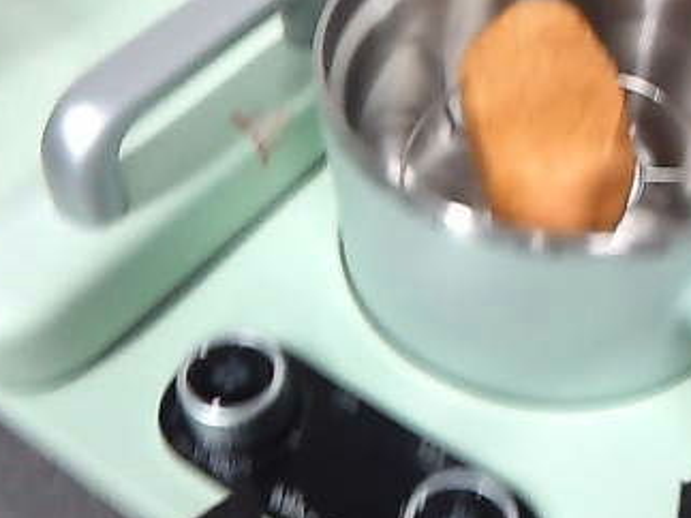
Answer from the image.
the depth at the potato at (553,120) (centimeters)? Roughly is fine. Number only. 28
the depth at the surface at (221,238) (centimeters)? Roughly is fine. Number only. 35
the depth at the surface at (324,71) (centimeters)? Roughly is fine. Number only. 29
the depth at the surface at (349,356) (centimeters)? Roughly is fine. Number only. 33
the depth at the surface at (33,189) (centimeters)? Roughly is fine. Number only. 33
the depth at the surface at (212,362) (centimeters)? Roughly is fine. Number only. 30
